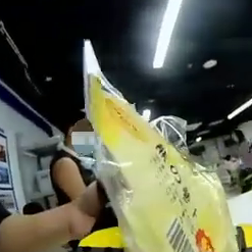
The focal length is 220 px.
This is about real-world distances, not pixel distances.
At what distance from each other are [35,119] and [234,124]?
14.287 feet

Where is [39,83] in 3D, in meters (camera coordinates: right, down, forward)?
(-1.356, -0.639, 3.085)

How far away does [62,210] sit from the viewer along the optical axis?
26.5 centimetres

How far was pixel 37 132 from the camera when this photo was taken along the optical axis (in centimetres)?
315.0

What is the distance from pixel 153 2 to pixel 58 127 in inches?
113.97

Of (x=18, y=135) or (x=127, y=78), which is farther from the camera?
(x=127, y=78)

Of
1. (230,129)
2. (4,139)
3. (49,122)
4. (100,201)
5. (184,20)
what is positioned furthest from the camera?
(230,129)

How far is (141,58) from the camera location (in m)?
2.952

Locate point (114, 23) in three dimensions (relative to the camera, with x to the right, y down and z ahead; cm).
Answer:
(-18.7, -118.3, 232.0)

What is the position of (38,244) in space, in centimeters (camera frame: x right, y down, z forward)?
(-14.9, 17.5, 28.1)

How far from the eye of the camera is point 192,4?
217.1 centimetres

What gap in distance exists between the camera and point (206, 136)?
16.731ft

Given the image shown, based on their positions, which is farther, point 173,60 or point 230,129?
point 230,129

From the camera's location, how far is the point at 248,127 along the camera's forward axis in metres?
4.620

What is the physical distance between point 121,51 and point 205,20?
3.877 ft

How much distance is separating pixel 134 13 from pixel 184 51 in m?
1.090

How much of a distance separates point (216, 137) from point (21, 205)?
4503mm

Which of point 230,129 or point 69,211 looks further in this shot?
point 230,129

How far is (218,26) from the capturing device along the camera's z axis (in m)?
2.505

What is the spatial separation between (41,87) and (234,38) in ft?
9.834

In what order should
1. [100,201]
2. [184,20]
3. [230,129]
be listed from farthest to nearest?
[230,129]
[184,20]
[100,201]

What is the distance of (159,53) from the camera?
2.678 metres

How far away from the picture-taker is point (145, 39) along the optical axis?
102.44 inches
